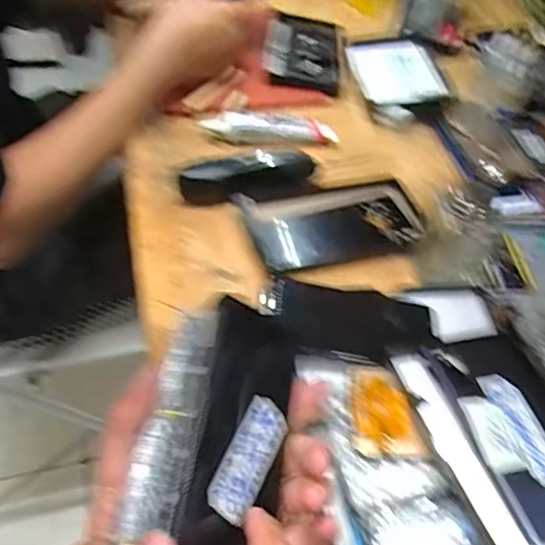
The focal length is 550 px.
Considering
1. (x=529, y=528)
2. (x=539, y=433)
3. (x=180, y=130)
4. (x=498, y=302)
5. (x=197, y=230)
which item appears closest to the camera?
(x=529, y=528)

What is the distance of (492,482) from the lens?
0.33 m

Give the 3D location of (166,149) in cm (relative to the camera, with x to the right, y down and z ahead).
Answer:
(-10.9, -12.7, 59.1)

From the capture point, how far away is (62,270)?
0.62 metres

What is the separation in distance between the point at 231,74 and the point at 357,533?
53.3cm

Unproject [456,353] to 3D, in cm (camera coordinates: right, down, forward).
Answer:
(14.2, 6.3, 41.3)

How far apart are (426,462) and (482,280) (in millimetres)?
192

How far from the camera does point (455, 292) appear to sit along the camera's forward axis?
1.576 feet

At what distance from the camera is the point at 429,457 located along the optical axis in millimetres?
357

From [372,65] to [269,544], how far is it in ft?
1.99

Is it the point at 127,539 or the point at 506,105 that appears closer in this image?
the point at 127,539

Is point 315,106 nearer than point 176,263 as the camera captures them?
No

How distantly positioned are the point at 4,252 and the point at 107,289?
5.12 inches

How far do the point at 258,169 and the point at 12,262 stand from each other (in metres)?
0.26

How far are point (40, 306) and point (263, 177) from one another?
0.31m

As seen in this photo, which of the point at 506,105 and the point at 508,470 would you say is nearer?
the point at 508,470

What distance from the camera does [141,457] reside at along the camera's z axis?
0.27 metres

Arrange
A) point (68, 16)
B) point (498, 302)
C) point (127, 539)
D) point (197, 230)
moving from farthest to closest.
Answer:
point (68, 16)
point (197, 230)
point (498, 302)
point (127, 539)

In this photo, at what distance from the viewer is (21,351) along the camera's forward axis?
750 millimetres

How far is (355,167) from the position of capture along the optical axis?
57.9cm

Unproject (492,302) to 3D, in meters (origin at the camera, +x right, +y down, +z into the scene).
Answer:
(0.195, 0.027, 0.477)

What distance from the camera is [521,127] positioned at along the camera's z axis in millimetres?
635

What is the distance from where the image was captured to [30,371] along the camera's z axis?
73.6 centimetres
